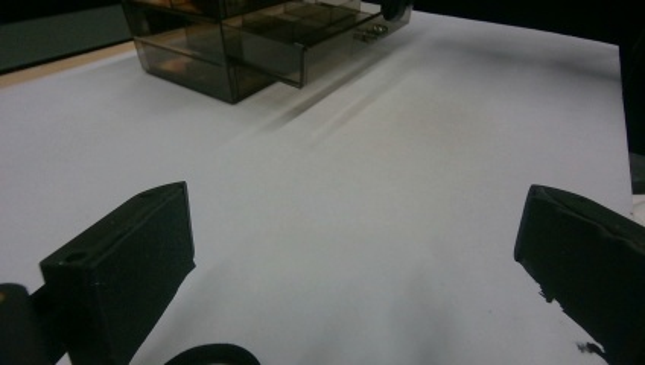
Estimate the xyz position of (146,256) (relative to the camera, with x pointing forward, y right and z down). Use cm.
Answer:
(6.8, -3.6, 1.5)

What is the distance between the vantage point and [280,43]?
9.43 inches

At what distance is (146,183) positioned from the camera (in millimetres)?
211

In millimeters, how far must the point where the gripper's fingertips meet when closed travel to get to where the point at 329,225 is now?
77

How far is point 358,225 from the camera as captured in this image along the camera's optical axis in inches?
7.39

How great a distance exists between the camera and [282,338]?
13.8 cm

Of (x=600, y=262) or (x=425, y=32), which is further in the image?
(x=425, y=32)

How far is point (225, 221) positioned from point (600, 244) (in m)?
0.165

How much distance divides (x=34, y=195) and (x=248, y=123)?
0.482ft

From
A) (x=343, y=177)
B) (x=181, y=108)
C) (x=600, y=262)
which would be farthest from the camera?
(x=181, y=108)

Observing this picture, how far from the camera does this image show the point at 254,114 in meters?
0.282

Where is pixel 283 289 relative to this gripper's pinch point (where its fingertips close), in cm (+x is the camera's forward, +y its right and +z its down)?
(4.3, -2.8, 4.4)

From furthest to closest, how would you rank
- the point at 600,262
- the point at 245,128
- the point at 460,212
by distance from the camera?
1. the point at 245,128
2. the point at 460,212
3. the point at 600,262

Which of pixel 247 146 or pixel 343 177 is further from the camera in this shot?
pixel 247 146

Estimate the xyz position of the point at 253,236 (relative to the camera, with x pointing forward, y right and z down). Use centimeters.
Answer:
(18.0, -3.7, 3.0)

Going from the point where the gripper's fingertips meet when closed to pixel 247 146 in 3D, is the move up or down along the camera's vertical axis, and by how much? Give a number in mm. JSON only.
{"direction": "up", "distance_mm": 33}

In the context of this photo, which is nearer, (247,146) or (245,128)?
(247,146)

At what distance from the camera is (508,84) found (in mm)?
346

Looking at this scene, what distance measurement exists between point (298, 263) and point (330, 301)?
26 millimetres

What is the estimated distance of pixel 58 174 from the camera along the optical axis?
216 millimetres

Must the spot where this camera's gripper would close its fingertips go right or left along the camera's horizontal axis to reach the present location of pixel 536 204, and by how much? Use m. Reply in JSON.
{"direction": "right", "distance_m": 0.042}

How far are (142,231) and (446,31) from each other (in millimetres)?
531

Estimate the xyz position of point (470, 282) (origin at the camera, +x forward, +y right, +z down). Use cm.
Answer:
(16.2, 7.4, 4.9)

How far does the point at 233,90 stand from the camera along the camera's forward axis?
287 mm

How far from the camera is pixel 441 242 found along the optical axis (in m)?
0.180

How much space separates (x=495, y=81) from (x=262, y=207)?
0.977 feet

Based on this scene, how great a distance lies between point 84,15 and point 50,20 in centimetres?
11.5
